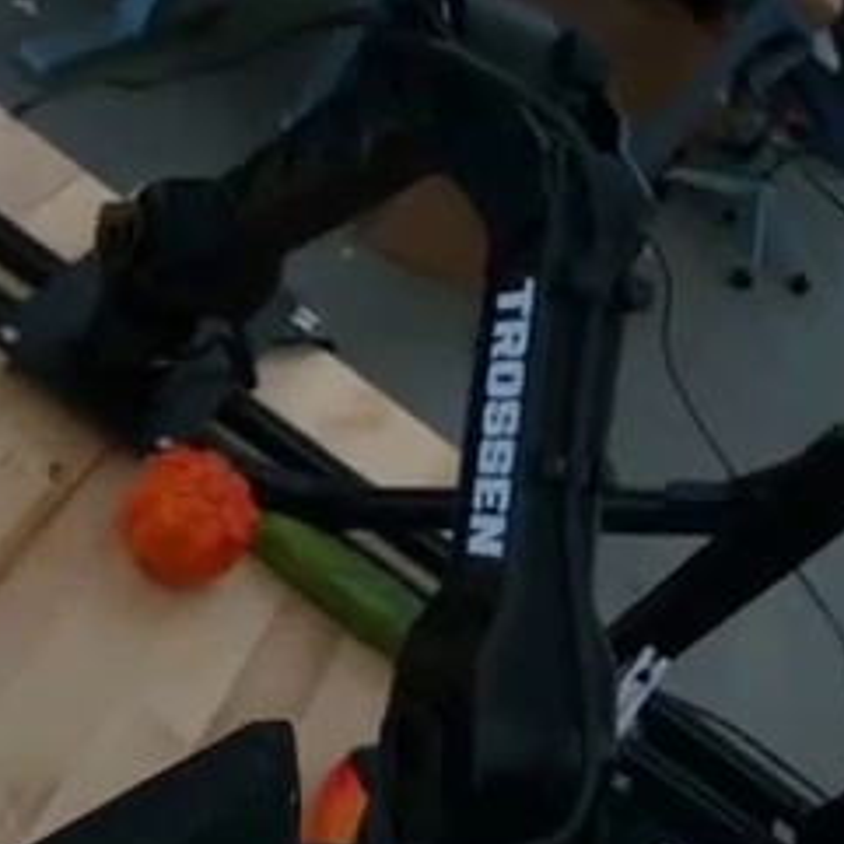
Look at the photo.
The photo places the bumpy orange-red fruit @ (x=187, y=513) at a depth of 63.5 cm.
The width across the bumpy orange-red fruit @ (x=187, y=513) works out to 7.5 cm.
